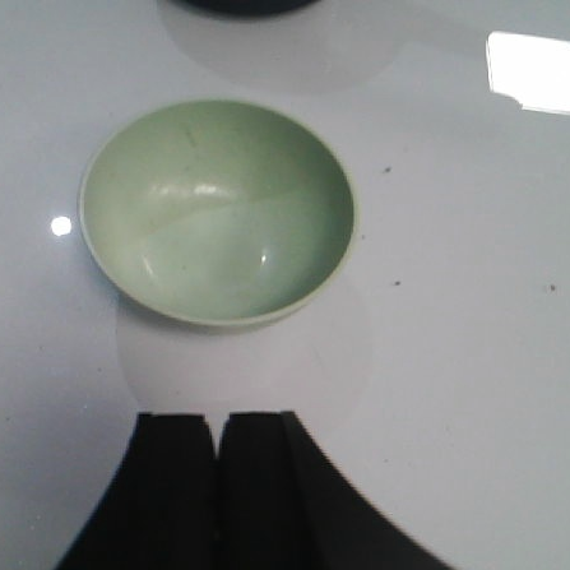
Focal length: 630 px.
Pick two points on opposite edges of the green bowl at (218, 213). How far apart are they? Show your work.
Actual span ≈ 13.4 cm
Edge pixels: (80, 213), (355, 213)
Span in pixels = 355 - 80 = 275 px
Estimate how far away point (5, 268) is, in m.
0.34
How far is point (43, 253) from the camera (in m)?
0.35
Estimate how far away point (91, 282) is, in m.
0.34
